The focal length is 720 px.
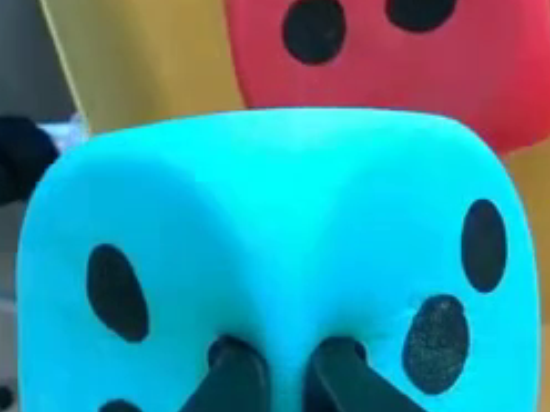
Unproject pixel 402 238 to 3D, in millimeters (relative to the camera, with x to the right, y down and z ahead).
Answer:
(20, 5, 117)

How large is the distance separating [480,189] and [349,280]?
0.038 m

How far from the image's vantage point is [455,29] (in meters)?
0.174

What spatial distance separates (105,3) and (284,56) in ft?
0.326

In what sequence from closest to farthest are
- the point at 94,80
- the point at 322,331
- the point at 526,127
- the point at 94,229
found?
the point at 322,331 < the point at 94,229 < the point at 526,127 < the point at 94,80

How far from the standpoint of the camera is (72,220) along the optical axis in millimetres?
128

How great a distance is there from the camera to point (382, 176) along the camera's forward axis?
4.56 inches

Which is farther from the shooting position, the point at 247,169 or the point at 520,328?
the point at 520,328

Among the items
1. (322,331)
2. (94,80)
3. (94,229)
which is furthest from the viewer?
(94,80)

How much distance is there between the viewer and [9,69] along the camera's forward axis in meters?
1.325

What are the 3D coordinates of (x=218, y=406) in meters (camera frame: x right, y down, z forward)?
(-0.006, 0.023, 0.079)

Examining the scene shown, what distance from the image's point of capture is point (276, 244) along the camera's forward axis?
0.336ft

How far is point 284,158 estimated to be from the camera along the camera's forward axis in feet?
0.361

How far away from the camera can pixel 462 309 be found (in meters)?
0.127

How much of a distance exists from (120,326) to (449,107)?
0.321ft

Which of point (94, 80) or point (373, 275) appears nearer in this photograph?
point (373, 275)

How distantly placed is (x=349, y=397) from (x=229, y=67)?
8.23 inches

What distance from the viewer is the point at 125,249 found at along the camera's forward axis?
11.9 cm

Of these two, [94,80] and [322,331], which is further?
[94,80]

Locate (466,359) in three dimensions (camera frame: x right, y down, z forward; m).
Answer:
(0.033, 0.027, 0.126)

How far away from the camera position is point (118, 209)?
0.393 ft

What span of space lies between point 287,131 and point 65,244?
46mm

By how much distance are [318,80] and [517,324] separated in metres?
0.082
